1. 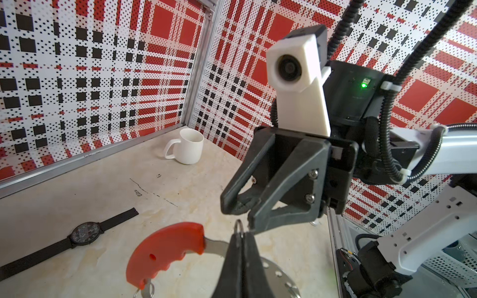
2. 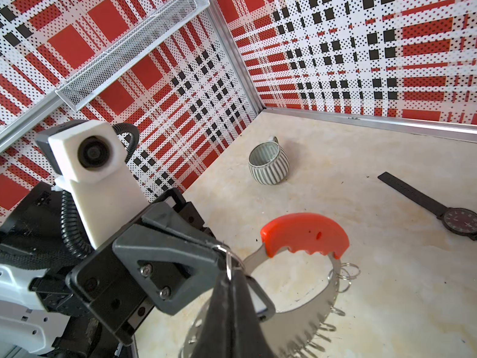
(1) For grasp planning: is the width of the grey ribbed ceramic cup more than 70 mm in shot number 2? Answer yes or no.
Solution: yes
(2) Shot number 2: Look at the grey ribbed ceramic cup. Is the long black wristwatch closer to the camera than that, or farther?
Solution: closer
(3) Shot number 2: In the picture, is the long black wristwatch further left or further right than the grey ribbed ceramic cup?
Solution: right
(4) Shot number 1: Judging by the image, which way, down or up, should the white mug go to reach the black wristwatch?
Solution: down
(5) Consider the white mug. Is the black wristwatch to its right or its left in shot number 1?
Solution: left
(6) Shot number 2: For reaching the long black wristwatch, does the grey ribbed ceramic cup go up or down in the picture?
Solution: down
